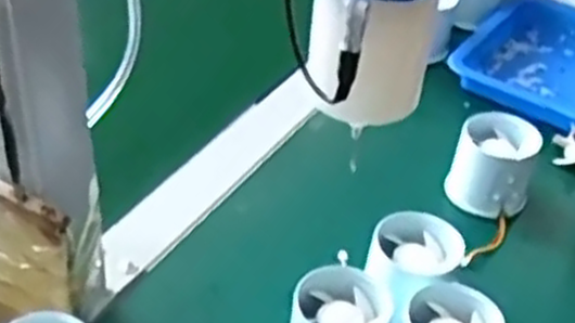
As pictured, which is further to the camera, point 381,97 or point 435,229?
point 435,229

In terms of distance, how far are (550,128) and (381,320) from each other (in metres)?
0.287

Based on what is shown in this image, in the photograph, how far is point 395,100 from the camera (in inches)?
15.17

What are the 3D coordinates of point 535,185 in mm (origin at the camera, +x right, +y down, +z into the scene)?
(181, 18, 622)

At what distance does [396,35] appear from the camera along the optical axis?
1.187ft

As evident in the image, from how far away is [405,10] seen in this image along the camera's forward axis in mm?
352

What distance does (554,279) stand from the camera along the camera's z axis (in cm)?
56.0

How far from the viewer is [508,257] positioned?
56.6cm

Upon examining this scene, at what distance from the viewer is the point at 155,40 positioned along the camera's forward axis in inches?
53.62

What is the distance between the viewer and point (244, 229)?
0.583 m

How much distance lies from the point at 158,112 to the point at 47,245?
1.035 meters

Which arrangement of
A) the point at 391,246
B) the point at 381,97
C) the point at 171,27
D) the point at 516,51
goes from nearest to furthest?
the point at 381,97, the point at 391,246, the point at 516,51, the point at 171,27

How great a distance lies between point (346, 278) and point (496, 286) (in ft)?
0.434

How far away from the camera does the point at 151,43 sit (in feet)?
4.464

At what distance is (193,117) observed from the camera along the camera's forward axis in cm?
144.0

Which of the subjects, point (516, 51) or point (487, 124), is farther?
point (516, 51)

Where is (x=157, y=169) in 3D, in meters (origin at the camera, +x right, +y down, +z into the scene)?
(-0.230, 0.014, 1.502)

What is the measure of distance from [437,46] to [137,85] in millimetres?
730

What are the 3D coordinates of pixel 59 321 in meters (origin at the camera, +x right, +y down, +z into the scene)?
(-0.115, 0.080, 0.425)

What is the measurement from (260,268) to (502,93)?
24.8 cm

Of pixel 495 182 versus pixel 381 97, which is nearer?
pixel 381 97

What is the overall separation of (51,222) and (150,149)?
1.082 m

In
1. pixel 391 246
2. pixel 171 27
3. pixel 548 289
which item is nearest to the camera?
pixel 391 246
